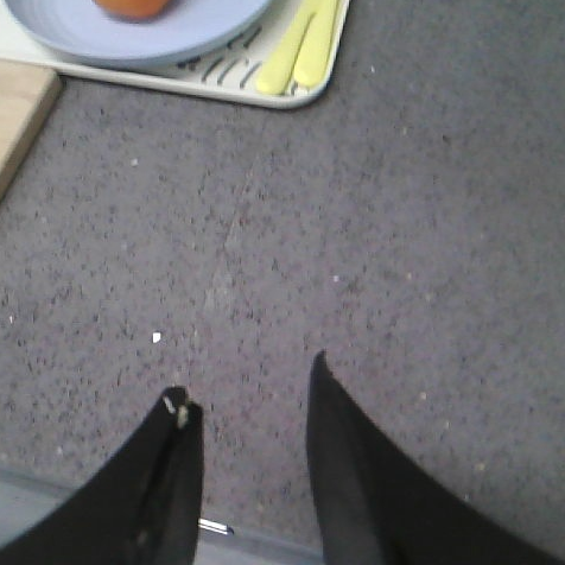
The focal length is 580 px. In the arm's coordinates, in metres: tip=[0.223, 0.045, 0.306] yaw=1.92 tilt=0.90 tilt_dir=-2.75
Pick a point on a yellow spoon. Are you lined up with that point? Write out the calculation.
Yellow spoon: pixel (305, 43)
Spot straight below the gripper: (278, 539)
Error right in the picture ≈ 0.036 m
Error up in the picture ≈ 0.330 m
Picture right, in the arm's axes = (cos(yaw), sin(yaw)) = (cos(1.92), sin(1.92)) = (-0.342, 0.940)
Picture up, in the arm's axes = (-sin(yaw), cos(yaw)) = (-0.940, -0.342)
Move = error right × picture right + error up × picture up = 0.036 × (-0.342, 0.940) + 0.330 × (-0.940, -0.342) = (-0.323, -0.079) m
New position = tip + move = (0.223, 0.045) + (-0.323, -0.079) = (-0.100, -0.034) m
Distance to move = √((-0.323)² + (-0.079)²) = 0.333 m
Lined up (within 0.02 m)? 0.333 ≥ 0.02, so no
